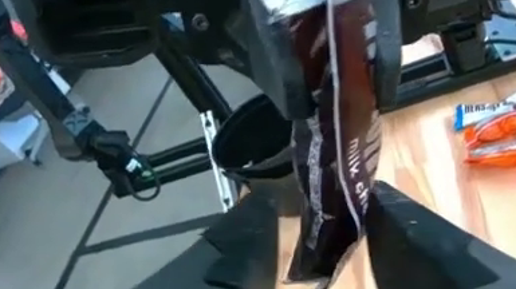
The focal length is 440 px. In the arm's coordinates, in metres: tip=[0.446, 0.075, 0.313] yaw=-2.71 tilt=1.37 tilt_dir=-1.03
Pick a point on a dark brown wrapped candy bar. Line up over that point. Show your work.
Dark brown wrapped candy bar: pixel (326, 122)
Spot straight below the gripper: (332, 204)
Gap right in the picture ~ 0.012 m
Gap up in the picture ~ -0.015 m, ignoring height (the point only appears above the landing spot because of the viewpoint)
Picture right, in the arm's axes = (cos(yaw), sin(yaw)) = (cos(-2.71), sin(-2.71)) = (-0.908, -0.418)
Picture up, in the arm's axes = (-sin(yaw), cos(yaw)) = (0.418, -0.908)
Move = gap right * picture right + gap up * picture up = 0.012 * (-0.908, -0.418) + (-0.015) * (0.418, -0.908) = (-0.017, 0.009) m
New position = tip + move = (0.446, 0.075) + (-0.017, 0.009) = (0.429, 0.084) m
Length of the move = sqrt((-0.017)**2 + 0.009**2) = 0.019 m
Lined up before moving (within 0.02 m)? 0.019 < 0.02, so yes
